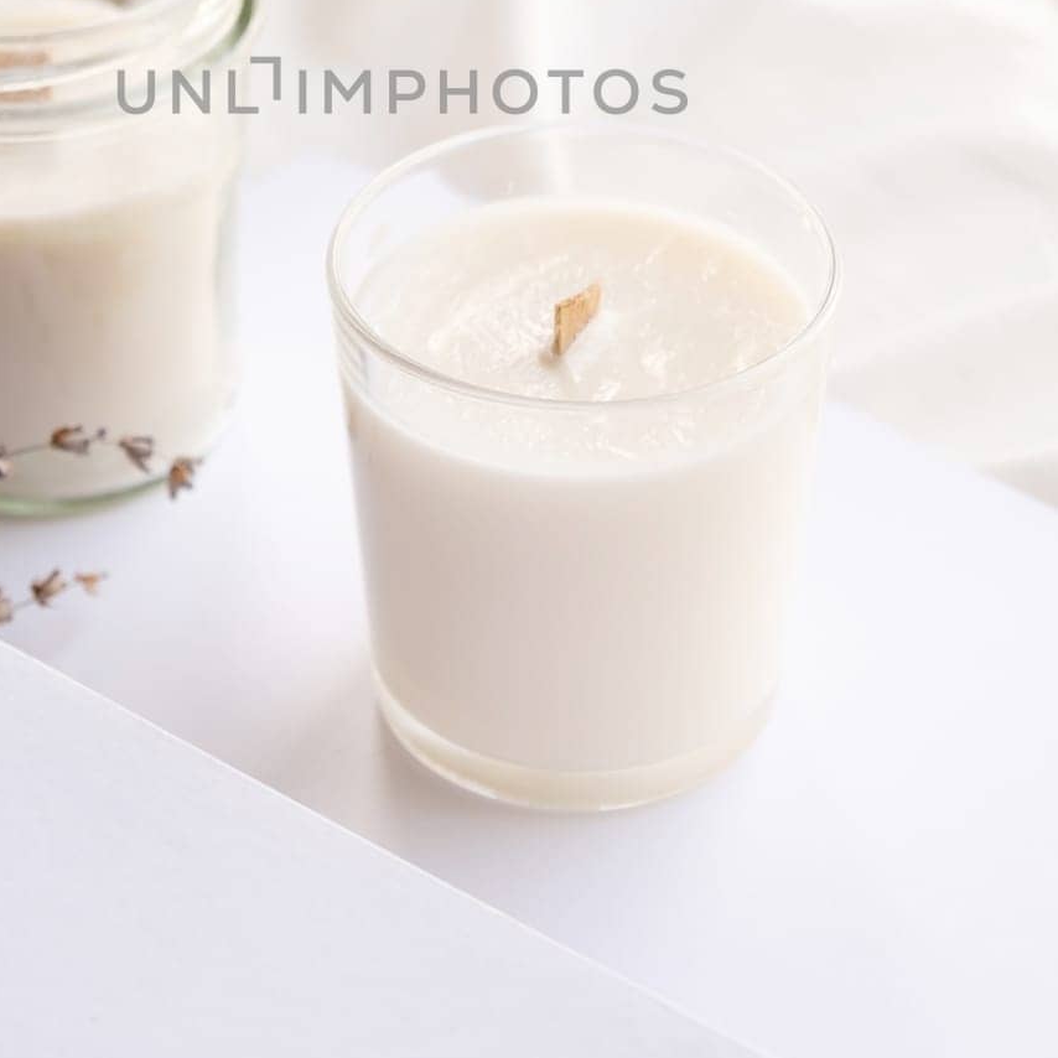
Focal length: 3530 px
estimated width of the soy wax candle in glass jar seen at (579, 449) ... 68 mm
